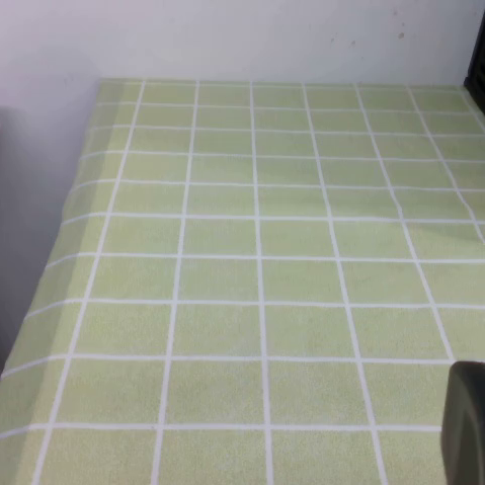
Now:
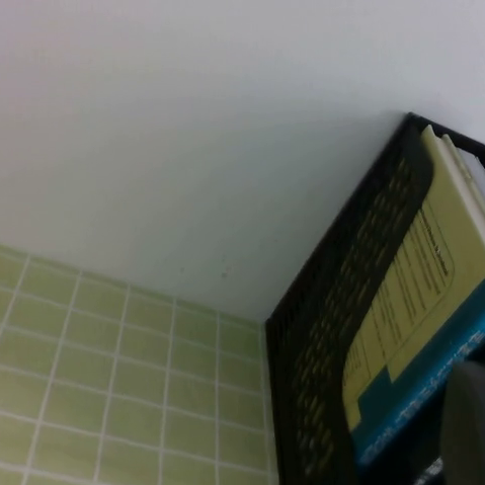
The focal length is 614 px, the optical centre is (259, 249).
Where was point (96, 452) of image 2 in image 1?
[322, 198]
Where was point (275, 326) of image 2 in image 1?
[477, 75]
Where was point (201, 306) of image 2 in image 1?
[386, 84]
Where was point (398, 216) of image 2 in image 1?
out of view
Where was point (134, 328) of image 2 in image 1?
[321, 111]
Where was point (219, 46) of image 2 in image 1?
out of view
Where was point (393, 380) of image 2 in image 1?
out of view
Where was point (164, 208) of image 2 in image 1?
out of view
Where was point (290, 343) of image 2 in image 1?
out of view
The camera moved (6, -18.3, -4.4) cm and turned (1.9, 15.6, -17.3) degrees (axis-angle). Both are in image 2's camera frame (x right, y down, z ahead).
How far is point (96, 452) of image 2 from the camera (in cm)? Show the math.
Match in image 1: (322, 198)
Lens distortion: small
Corrected for the turn = (322, 198) rotated by (-1.9, -15.6, 17.3) degrees = (166, 214)
Shift in y = 214 - 452 = -238 px
Pixels from centre = 214 - 249 = -35 px
Depth = (focal length * move down - pixels from centre * move ahead) / shift = (614 * (-18.3) - (-35) * (-4.4)) / (-238) = (-11236.2 - 154) / (-238) = -11390.2 / (-238) = 47.9 cm
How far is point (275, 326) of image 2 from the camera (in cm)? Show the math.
Match in image 1: (477, 75)
Lens distortion: small
Corrected for the turn = (477, 75) rotated by (-1.9, -15.6, 17.3) degrees = (338, 150)
Shift in y = 150 - 326 = -176 px
Pixels from centre = 150 - 249 = -99 px
Depth = (focal length * move down - pixels from centre * move ahead) / shift = (614 * (-18.3) - (-99) * (-4.4)) / (-176) = (-11236.2 - 435.6) / (-176) = -11671.8 / (-176) = 66.3 cm
